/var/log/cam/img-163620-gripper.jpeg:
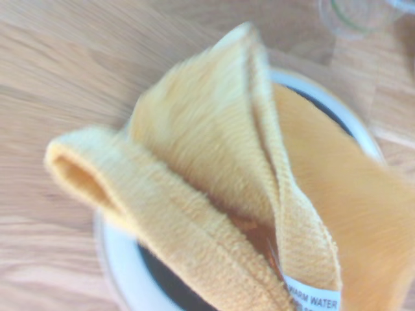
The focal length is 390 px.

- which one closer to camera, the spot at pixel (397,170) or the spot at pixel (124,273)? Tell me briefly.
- Closer: the spot at pixel (124,273)
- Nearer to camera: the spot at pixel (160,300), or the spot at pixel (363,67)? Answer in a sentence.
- It looks like the spot at pixel (160,300) is nearer.
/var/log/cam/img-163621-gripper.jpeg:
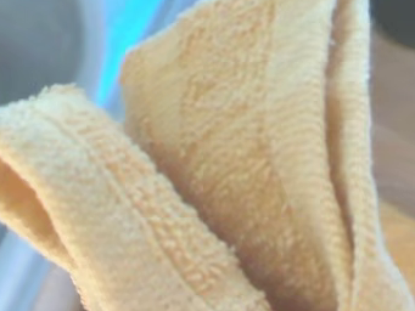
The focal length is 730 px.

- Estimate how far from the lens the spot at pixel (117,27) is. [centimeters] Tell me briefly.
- Depth: 31.7 cm.
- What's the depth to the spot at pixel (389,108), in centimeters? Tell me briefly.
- Maybe 36.2 cm.
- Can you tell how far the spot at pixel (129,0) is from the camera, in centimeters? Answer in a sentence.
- It's about 31.9 cm away.
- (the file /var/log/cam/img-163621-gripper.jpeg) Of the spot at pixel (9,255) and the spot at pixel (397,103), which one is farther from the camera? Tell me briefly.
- Probably the spot at pixel (397,103).
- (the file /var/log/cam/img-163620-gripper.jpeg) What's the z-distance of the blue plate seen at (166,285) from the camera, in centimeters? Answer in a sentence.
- It's 31.3 cm away.
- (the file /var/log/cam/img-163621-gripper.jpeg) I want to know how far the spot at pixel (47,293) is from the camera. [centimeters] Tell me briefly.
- Around 29.8 cm.
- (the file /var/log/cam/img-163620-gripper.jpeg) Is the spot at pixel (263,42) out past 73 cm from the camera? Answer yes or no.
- no
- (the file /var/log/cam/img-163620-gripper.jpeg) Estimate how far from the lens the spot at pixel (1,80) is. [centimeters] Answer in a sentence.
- The camera is 31.3 cm from the spot at pixel (1,80).
